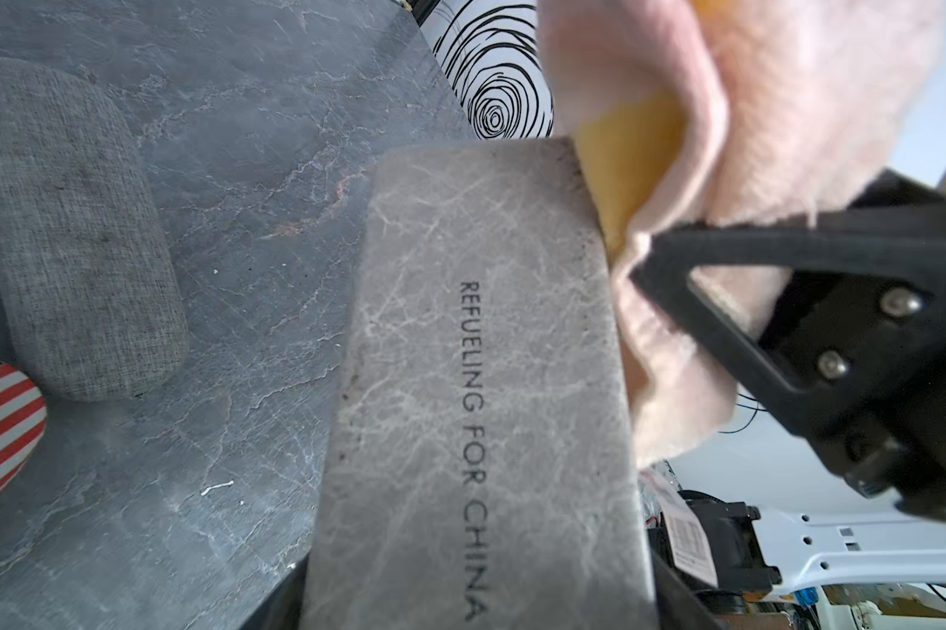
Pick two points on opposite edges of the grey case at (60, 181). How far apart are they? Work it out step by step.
Physical size: about 15.9 cm
Edges: (30, 63), (116, 397)
Size in pixels = sqrt((116 - 30)^2 + (397 - 63)^2) = 345 px
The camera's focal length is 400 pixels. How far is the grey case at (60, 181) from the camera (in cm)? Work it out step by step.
Distance from the camera = focal length * physical size / size in pixels = 400 * 15.9 / 345 = 18.4 cm
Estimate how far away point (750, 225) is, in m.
0.101
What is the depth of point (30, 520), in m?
0.161
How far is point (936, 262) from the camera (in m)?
0.091
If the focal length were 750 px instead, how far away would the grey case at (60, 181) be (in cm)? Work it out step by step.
Distance from the camera = focal length * physical size / size in pixels = 750 * 15.9 / 345 = 34.6 cm
